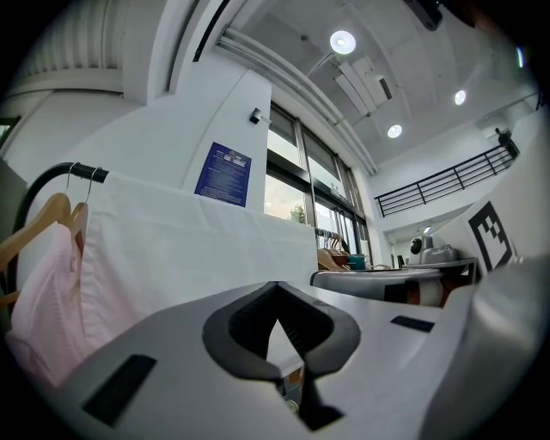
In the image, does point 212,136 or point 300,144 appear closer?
point 212,136

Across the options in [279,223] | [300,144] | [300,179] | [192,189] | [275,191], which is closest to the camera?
[279,223]

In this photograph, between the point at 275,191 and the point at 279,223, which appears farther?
the point at 275,191

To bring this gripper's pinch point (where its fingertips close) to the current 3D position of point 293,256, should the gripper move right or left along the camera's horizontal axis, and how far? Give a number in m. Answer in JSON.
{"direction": "right", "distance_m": 0.038}

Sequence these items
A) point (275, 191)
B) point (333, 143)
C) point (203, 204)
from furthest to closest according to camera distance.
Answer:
1. point (333, 143)
2. point (275, 191)
3. point (203, 204)

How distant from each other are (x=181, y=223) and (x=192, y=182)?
21.81 inches

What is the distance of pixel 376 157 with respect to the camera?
438.0 cm

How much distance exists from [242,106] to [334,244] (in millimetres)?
1513

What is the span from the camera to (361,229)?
3.306m

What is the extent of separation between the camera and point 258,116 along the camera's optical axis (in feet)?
3.447

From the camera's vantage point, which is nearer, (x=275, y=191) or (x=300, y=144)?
(x=275, y=191)

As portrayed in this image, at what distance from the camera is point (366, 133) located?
3.675 metres

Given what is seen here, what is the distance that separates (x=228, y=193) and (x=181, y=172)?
0.287 meters

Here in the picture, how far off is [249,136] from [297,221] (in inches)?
44.16

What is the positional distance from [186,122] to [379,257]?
457.0 cm

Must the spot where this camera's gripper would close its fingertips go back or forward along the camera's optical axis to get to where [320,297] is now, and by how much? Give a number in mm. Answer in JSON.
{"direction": "back", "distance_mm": 34}

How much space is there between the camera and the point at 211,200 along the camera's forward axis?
0.782 feet

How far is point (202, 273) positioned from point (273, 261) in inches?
5.88

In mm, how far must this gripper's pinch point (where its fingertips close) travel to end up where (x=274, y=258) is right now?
181

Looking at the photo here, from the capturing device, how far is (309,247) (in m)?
0.374

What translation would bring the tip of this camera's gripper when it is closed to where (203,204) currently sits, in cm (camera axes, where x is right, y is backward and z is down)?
(-14.3, -11.4, -8.1)

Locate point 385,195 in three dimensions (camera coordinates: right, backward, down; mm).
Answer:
(4256, -4123, -941)

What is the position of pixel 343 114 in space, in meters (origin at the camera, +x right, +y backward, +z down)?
(2.112, -3.131, -3.284)

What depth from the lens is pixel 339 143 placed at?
3347 mm

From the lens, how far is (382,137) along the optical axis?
3672 millimetres

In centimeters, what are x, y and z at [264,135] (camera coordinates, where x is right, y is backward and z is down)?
(-10.9, -112.2, -81.4)

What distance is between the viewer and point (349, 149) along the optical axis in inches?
142.60
